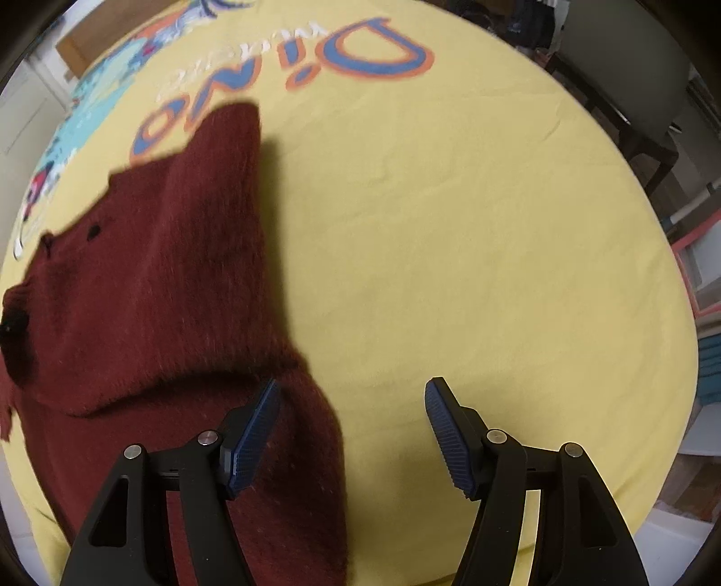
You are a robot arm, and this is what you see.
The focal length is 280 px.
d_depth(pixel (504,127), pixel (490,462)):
99 mm
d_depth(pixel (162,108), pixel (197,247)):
92 mm
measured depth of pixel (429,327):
136 mm
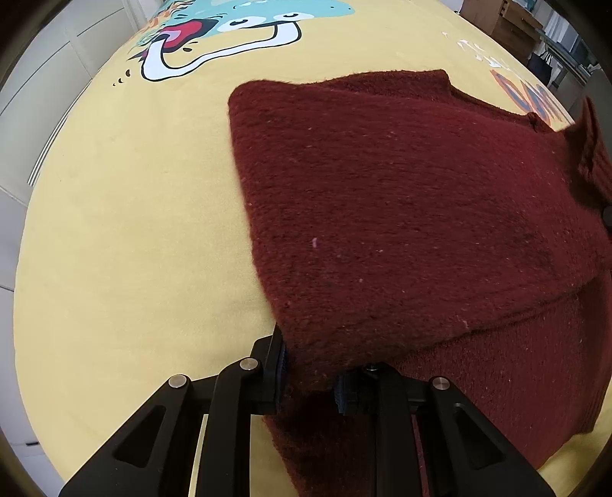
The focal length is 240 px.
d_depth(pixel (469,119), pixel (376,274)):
34 mm
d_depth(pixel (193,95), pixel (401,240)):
62 mm
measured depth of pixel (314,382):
84 mm
